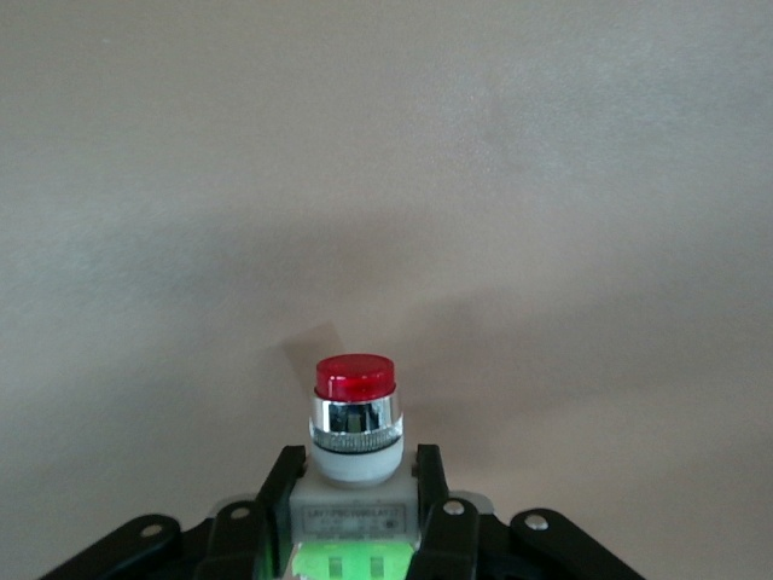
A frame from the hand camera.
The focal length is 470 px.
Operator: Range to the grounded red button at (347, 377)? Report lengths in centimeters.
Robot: 13.2 cm
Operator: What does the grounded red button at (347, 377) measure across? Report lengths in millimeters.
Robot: 22 mm
